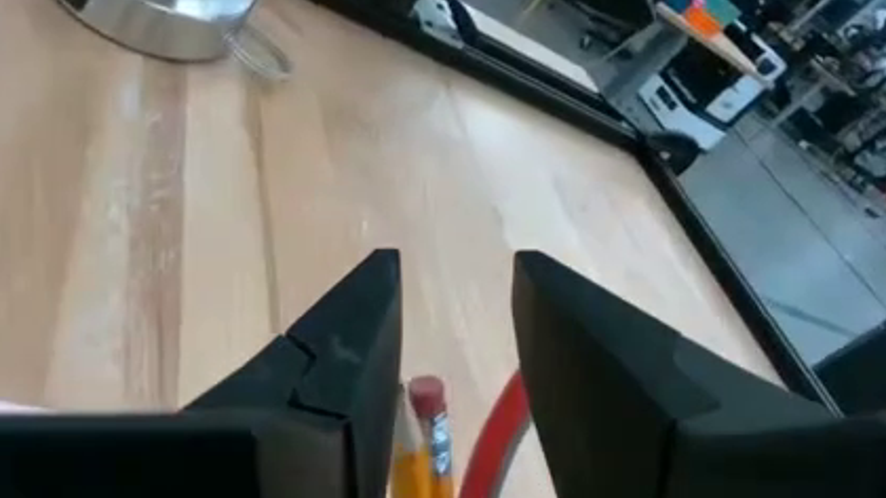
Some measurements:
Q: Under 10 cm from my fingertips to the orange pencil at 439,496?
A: Yes
